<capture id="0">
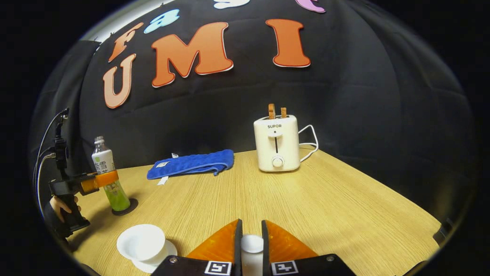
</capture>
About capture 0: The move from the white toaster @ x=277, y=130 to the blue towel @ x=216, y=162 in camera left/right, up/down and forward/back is 19.0 centimetres to the left, 10.2 centimetres down and 13.7 centimetres forward.
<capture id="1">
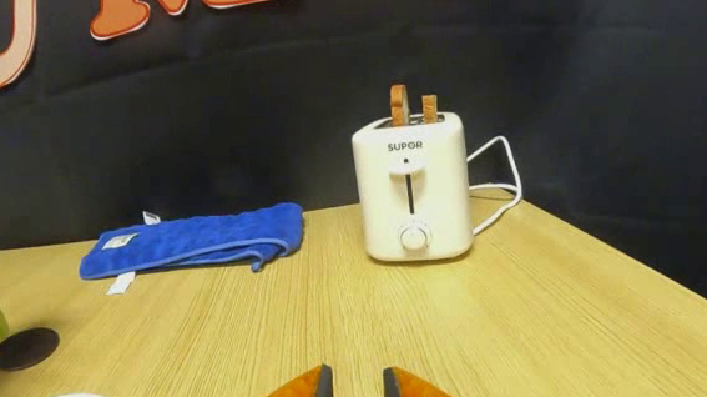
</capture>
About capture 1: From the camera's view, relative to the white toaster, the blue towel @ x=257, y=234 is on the left.
